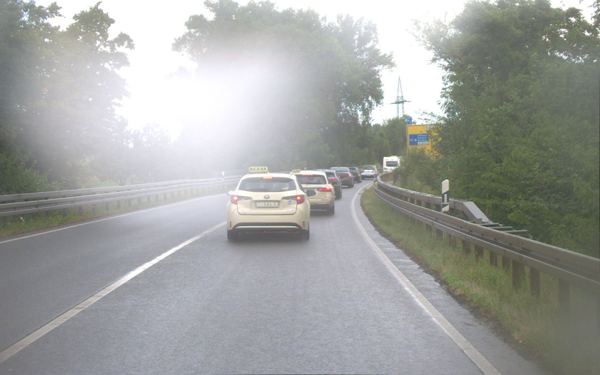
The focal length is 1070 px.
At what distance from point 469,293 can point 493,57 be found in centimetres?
2420

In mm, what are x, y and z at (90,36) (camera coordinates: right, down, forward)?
(-8674, -6103, 44695)

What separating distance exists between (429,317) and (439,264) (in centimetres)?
537

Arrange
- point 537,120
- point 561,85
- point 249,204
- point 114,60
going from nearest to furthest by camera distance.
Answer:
point 249,204, point 537,120, point 561,85, point 114,60

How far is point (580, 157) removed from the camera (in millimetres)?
17637

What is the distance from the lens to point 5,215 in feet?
82.3

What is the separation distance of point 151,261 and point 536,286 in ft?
23.1

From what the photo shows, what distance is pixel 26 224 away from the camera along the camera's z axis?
28.1 meters

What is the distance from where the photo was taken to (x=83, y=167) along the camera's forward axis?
150ft

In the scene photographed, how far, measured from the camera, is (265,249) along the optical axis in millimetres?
19957

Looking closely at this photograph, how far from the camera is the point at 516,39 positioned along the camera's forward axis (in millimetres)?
32647

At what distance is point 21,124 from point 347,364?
34.4 meters

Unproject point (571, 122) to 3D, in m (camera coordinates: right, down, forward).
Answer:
(5.08, -1.14, 19.88)

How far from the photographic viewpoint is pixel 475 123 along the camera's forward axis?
30.2 m

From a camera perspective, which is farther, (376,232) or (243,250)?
(376,232)

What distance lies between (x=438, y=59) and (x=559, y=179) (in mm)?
23809

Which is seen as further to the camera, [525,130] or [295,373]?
[525,130]

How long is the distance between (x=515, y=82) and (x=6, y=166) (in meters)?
16.4

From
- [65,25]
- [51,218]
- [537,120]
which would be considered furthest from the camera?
[65,25]

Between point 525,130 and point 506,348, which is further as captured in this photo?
point 525,130

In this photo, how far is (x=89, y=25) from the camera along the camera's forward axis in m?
42.1

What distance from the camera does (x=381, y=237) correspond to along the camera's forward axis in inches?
949

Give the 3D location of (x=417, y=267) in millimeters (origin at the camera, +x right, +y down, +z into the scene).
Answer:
(1843, 1280, 16490)
